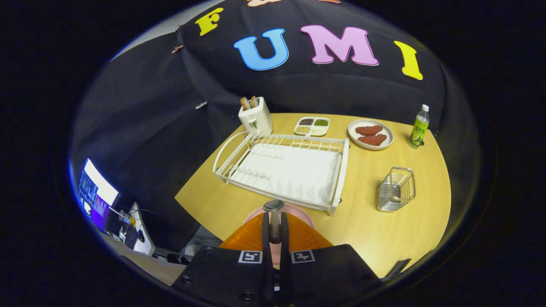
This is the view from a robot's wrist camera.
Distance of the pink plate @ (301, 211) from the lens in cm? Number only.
34.4
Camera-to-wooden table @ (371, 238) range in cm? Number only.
22.9
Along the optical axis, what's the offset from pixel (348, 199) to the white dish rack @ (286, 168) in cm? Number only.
13.6
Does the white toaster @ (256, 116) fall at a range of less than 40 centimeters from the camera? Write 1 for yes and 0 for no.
0
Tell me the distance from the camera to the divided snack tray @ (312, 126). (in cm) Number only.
63.5
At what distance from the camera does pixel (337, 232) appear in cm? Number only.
28.2
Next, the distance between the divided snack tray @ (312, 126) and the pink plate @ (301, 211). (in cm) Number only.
45.8
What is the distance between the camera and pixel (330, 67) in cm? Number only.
52.4
